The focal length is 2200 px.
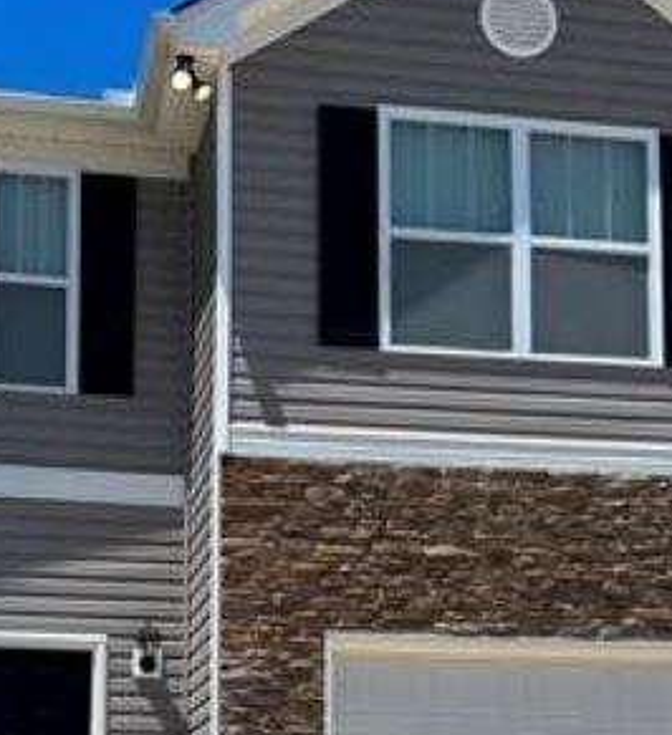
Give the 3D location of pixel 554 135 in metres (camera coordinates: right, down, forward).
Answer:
(1.44, -1.53, 14.79)

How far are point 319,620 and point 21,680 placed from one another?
237 centimetres

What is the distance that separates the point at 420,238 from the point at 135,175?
235 cm

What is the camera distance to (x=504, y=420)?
14.3m

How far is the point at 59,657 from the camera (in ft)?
48.7

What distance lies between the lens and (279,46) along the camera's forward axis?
14.4m

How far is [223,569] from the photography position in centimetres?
1358

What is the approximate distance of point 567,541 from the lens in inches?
557

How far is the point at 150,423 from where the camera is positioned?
50.0 ft

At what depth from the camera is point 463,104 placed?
14.6 metres

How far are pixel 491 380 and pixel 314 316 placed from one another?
4.03ft

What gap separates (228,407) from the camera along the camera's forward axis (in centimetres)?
1387

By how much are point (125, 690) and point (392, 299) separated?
3.21m

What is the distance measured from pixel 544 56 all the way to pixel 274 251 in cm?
233

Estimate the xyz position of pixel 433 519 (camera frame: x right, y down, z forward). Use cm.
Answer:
(62, 96, 1399)

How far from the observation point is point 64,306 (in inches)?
604

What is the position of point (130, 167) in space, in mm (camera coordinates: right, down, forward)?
(-1449, -1400, 15598)

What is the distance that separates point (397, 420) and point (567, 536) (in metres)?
1.32
